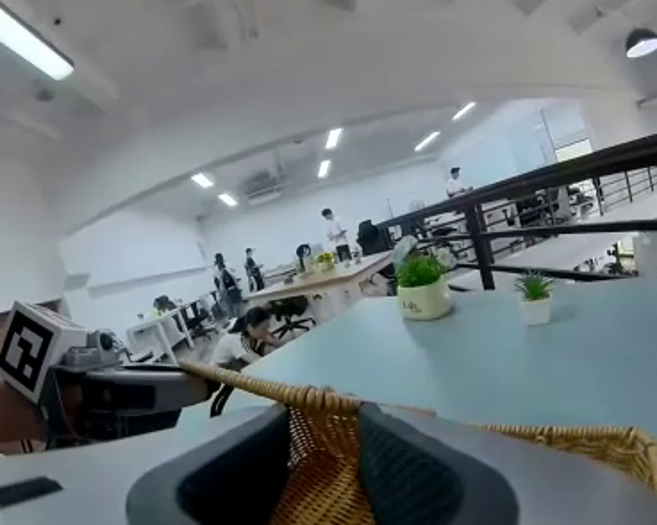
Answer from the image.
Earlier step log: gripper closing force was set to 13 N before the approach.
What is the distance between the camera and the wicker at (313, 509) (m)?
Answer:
0.19 meters.
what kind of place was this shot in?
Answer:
an open office or lab space
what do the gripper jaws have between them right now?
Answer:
the rim of a woven wicker basket
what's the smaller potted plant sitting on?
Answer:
the light blue tabletop
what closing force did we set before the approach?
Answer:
13 N
